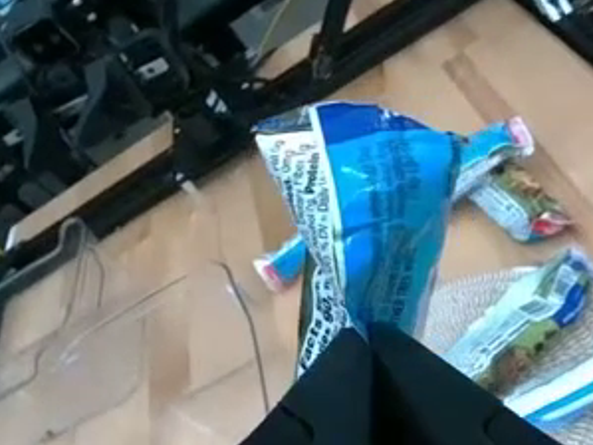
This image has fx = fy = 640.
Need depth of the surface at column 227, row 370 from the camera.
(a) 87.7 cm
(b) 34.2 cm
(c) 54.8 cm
c

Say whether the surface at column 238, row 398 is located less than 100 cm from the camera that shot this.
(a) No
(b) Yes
b

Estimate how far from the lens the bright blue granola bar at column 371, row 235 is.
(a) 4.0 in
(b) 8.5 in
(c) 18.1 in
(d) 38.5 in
a

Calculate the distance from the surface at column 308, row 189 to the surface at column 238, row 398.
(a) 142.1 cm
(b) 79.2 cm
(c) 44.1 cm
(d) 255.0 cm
c

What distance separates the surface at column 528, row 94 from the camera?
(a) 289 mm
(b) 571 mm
b

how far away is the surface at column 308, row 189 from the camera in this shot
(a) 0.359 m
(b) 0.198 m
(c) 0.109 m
c

